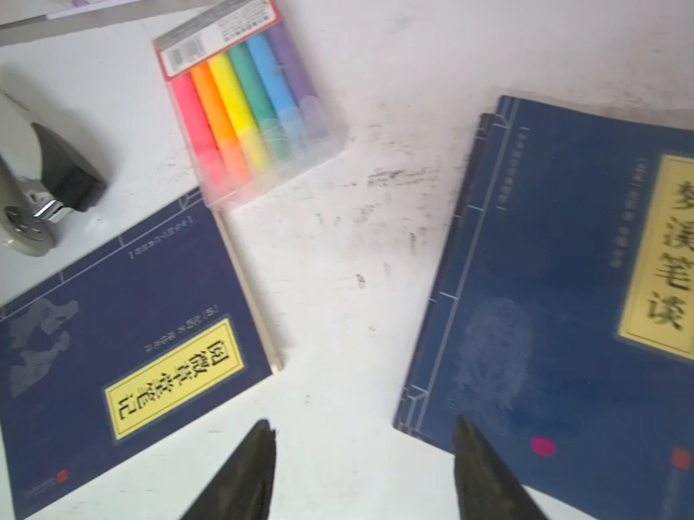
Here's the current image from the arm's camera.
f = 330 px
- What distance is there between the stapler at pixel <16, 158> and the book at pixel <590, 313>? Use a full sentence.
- The book at pixel <590, 313> lies at a distance from the stapler at pixel <16, 158> of about 0.375 metres.
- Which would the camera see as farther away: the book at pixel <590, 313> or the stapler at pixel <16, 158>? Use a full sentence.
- Of the book at pixel <590, 313> and the stapler at pixel <16, 158>, the one sitting further away is the stapler.
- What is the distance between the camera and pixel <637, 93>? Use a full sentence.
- Pixel <637, 93> is at a depth of 0.197 metres.
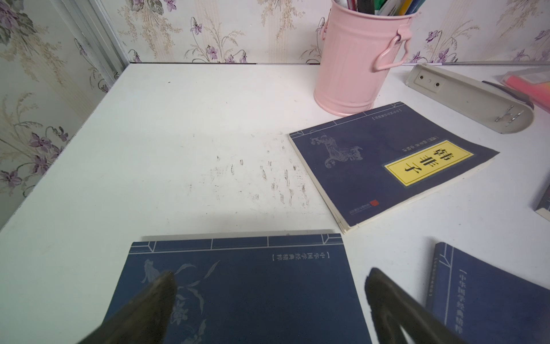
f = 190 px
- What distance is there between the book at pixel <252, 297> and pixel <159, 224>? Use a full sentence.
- Pixel <159, 224> lies at a distance from the book at pixel <252, 297> of about 0.115 metres.
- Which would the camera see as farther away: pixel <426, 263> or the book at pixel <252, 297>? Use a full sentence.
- Of pixel <426, 263> and the book at pixel <252, 297>, the one sitting further away is pixel <426, 263>.
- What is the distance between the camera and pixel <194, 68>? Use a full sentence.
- Pixel <194, 68> is at a depth of 0.365 metres.
